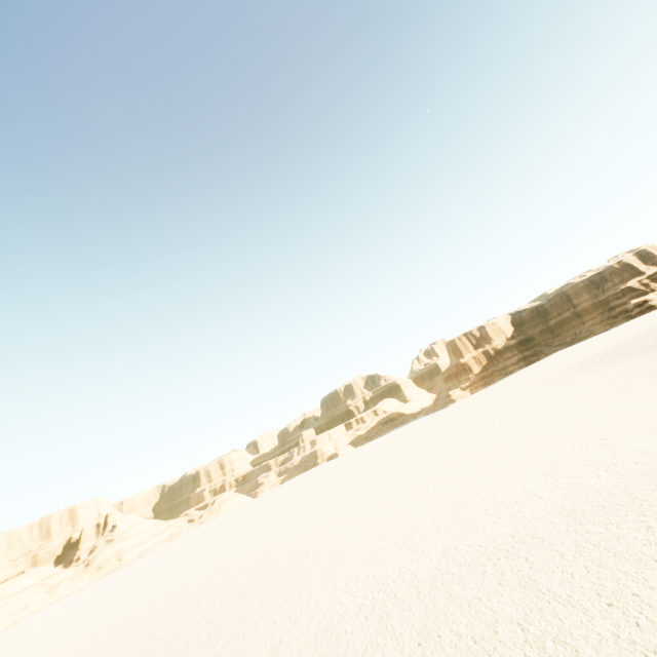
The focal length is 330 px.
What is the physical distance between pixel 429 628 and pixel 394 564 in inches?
164

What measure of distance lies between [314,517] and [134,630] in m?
12.4

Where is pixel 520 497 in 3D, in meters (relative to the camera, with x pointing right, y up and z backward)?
(6.76, -5.93, -11.54)

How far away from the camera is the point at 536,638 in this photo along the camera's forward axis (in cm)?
572

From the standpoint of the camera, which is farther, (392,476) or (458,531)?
(392,476)

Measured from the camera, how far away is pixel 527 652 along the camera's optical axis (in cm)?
553

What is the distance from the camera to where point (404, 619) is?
26.1 ft

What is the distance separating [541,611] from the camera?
623 centimetres

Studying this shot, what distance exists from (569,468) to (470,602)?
7.24 meters

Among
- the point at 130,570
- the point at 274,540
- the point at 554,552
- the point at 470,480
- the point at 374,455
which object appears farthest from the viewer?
the point at 130,570

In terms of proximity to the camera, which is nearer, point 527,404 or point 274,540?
point 274,540

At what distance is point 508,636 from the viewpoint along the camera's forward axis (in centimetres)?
602

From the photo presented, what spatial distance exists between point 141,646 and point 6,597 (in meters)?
83.1

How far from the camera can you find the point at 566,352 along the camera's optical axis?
64625 mm

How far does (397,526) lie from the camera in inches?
579

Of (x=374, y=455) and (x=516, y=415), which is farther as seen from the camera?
(x=374, y=455)

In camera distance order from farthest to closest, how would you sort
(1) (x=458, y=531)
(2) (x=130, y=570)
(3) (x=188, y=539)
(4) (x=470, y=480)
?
(3) (x=188, y=539) > (2) (x=130, y=570) > (4) (x=470, y=480) > (1) (x=458, y=531)

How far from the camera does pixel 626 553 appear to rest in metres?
6.62

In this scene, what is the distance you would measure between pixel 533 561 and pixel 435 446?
25408 mm

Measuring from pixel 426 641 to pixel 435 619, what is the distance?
0.64m

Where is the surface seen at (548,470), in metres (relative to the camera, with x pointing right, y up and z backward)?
(8.50, -5.49, -12.68)

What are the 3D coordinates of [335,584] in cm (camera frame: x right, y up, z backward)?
(24, -922, -1182)

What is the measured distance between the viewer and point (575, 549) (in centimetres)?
748
